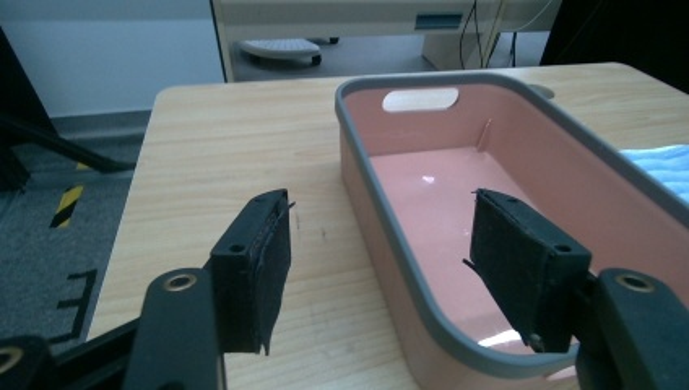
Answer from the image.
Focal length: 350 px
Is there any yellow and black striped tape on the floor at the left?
Yes, a short strip of it
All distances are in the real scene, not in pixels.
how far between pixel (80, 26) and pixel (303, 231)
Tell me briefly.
roughly 128.8 centimeters
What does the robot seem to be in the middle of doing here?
Gripping the side of a bin
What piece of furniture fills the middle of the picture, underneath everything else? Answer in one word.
Table
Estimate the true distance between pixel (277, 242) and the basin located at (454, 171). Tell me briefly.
Approximately 32.0 centimeters.
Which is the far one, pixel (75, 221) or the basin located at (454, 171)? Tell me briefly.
Pixel (75, 221), by depth.
